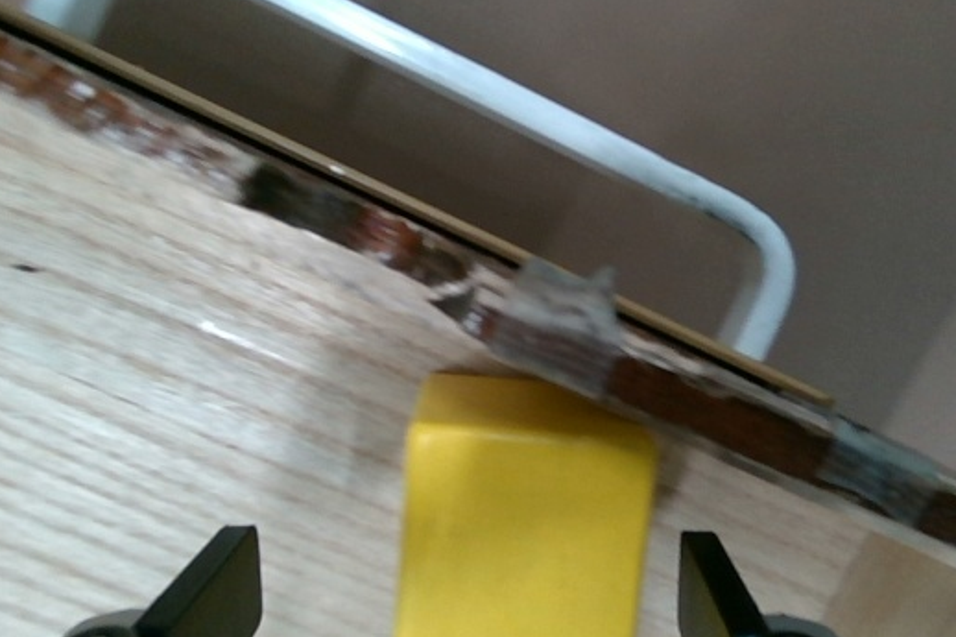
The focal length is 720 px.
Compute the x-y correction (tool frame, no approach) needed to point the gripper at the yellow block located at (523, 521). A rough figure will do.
1 cm right and 1 cm up should do it.
